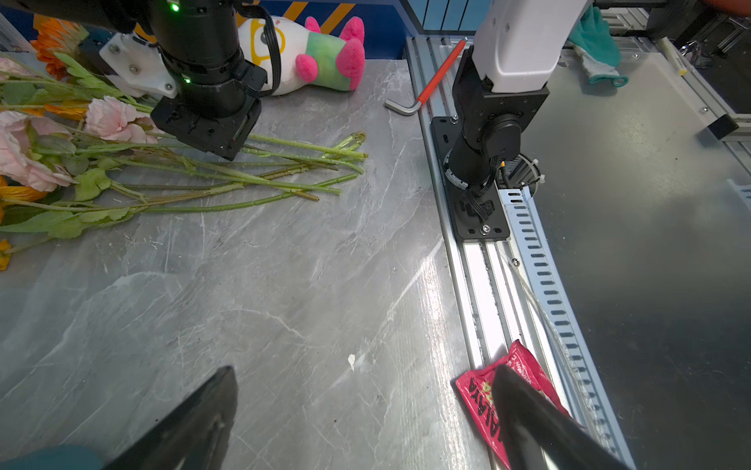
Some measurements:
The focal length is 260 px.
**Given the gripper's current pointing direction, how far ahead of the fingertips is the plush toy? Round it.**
38 cm

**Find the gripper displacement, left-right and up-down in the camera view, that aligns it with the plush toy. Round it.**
6 cm left / 12 cm up

